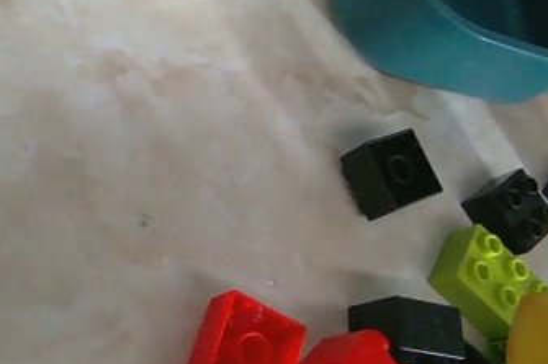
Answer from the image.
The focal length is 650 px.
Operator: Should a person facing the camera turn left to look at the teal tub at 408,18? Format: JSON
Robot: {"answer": "yes"}
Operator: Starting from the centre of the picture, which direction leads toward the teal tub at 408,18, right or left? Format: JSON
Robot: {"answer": "right"}
